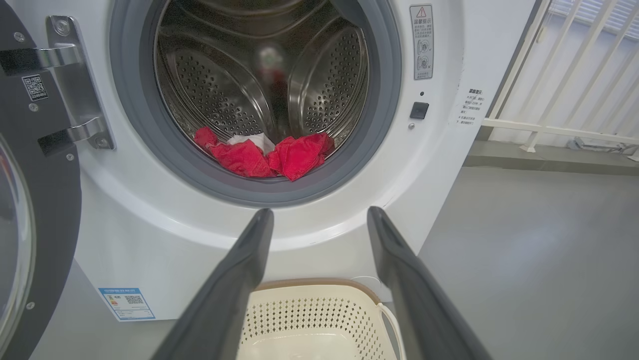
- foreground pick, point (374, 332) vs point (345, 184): point (345, 184)
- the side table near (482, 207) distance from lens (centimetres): side table not visible
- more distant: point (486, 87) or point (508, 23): point (486, 87)
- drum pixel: (224, 90)
